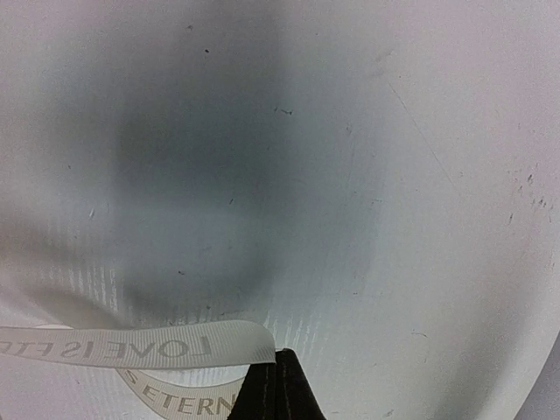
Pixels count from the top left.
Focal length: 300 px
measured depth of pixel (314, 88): 4.6 inches
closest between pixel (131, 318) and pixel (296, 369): pixel (296, 369)
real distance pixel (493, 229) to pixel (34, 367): 10.7 inches
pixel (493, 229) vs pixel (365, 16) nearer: pixel (365, 16)
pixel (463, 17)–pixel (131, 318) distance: 9.2 inches
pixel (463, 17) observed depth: 4.9 inches
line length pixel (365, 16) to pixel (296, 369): 5.7 inches
